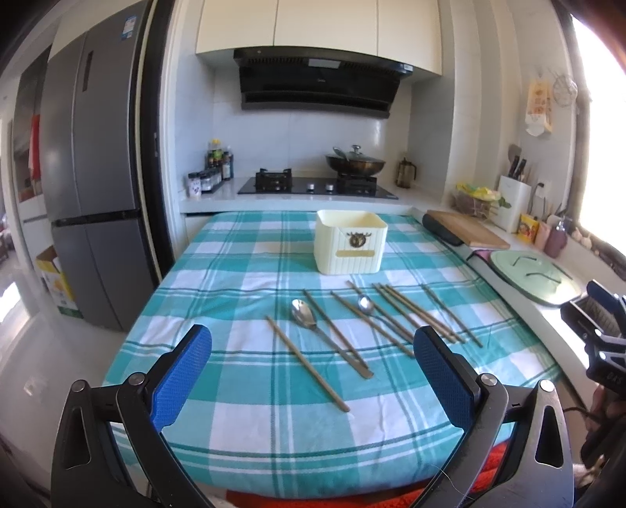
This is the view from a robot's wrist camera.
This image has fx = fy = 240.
camera range to pixel <206, 130> ... 1.147 m
farther from camera (pixel <177, 340> vs pixel <391, 214>) ... Pixel <391, 214>
pixel <161, 231> distance from viewpoint ... 0.887 m
pixel <395, 405> or pixel <246, 307> nearer camera ... Pixel <395, 405>
